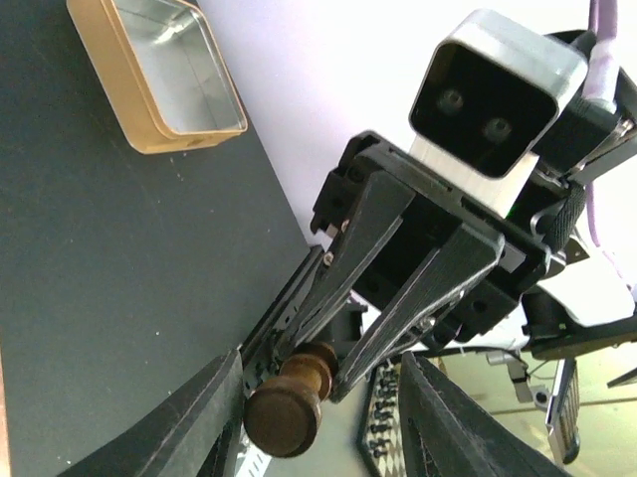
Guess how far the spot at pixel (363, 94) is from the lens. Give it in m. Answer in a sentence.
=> Along the camera's viewing axis, the spot at pixel (363, 94) is 0.692 m out.
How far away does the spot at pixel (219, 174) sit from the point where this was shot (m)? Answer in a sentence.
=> Along the camera's viewing axis, the spot at pixel (219, 174) is 0.578 m out.
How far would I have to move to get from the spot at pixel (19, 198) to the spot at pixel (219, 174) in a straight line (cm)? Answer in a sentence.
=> Taking depth into account, the spot at pixel (19, 198) and the spot at pixel (219, 174) are 28.7 cm apart.
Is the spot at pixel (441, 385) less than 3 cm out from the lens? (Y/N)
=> N
